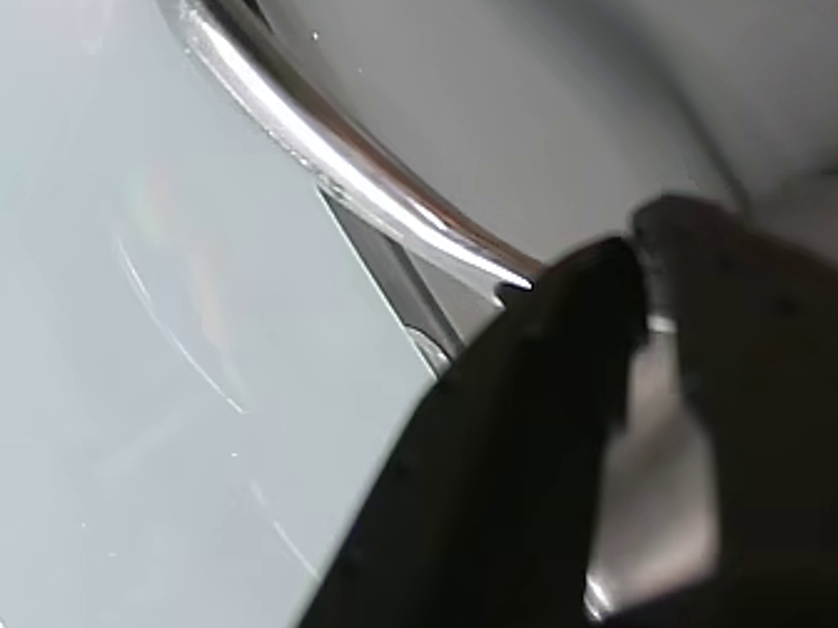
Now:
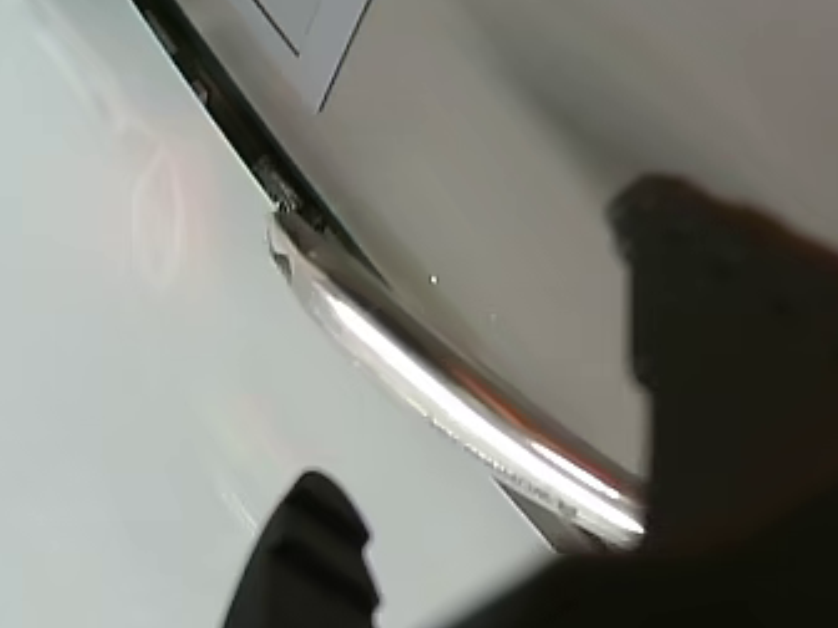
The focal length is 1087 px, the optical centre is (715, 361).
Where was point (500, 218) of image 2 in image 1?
out of view
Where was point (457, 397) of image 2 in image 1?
[259, 77]
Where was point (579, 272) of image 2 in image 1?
[431, 22]
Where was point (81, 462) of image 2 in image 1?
out of view
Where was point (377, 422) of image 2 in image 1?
[250, 174]
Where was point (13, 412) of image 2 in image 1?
out of view
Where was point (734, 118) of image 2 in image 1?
out of view
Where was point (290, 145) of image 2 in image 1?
out of view
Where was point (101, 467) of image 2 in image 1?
out of view
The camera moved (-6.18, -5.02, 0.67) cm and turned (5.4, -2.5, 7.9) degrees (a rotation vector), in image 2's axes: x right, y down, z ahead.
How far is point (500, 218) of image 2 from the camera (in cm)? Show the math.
Match in image 1: out of view, so can't triangulate
Estimated depth ≈ 44.9 cm
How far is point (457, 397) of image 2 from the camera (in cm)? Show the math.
Match in image 1: (259, 77)
Lens distortion: too large to triangulate
Estimated depth ≈ 30.5 cm
